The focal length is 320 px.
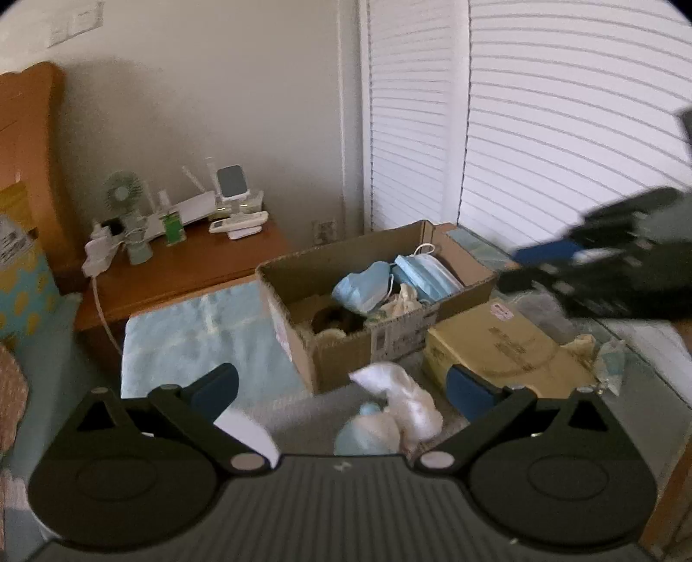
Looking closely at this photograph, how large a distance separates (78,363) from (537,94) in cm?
90.0

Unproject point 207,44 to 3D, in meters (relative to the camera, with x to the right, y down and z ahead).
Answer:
(-0.357, -0.647, 0.611)

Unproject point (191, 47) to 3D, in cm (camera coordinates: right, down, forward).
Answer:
(-39.8, -63.7, 59.7)

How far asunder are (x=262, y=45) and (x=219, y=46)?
117 millimetres

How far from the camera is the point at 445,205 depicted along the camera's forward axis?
0.610 metres

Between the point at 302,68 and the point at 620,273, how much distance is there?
92.5 cm

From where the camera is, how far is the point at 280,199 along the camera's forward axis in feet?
3.117

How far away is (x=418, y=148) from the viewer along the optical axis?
0.687 m

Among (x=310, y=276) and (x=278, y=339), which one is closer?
(x=278, y=339)

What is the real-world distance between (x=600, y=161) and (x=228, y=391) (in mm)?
454

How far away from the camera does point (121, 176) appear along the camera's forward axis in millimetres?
537

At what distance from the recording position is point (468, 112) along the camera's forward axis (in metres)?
0.470

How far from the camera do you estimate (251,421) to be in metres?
0.193

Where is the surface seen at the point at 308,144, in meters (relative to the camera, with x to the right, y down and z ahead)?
(-0.103, -0.433, 0.891)

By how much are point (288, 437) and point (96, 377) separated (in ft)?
1.765

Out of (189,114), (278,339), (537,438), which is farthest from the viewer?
(189,114)

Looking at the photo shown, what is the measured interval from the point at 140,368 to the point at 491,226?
57.1cm

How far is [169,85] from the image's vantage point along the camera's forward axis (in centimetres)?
63.0

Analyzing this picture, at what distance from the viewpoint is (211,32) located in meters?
0.594

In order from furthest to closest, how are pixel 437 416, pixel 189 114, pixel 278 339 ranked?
pixel 189 114 → pixel 278 339 → pixel 437 416

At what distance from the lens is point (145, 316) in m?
0.387

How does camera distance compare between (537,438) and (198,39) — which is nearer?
(537,438)
